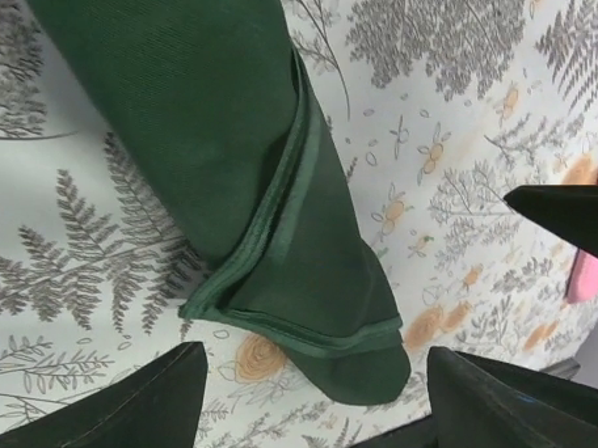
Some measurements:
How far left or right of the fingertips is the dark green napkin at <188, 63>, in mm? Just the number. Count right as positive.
-31
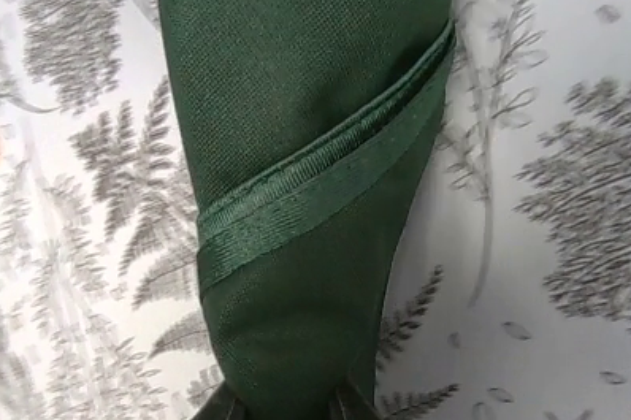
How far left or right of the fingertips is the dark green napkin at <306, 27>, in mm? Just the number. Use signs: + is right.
3
